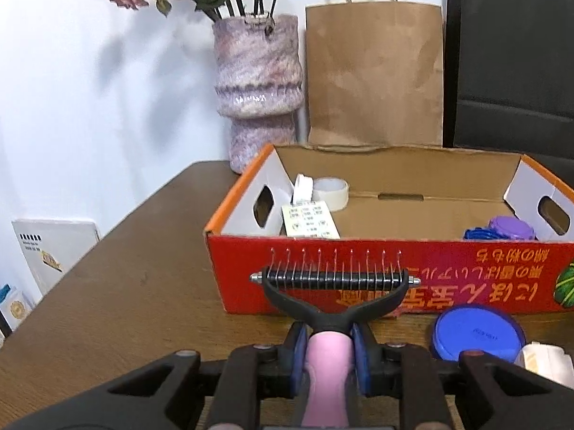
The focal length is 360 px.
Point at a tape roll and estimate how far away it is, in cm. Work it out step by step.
Position in the image: (331, 191)
Endpoints: (312, 193), (348, 196)
Span in pixels = √((348 − 312)² + (196 − 193)²) = 36 px
Actual span ≈ 4.2 cm
Distance = focal length × actual span ÷ span in pixels = 360 × 4.2 ÷ 36 = 42.0 cm
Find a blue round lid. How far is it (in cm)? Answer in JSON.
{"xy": [468, 327], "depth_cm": 22.4}
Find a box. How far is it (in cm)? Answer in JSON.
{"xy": [415, 200], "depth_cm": 43.8}
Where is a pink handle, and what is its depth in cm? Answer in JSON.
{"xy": [331, 350], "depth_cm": 11.9}
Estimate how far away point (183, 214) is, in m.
0.41
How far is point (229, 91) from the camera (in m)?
0.45
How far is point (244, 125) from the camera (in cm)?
48.4
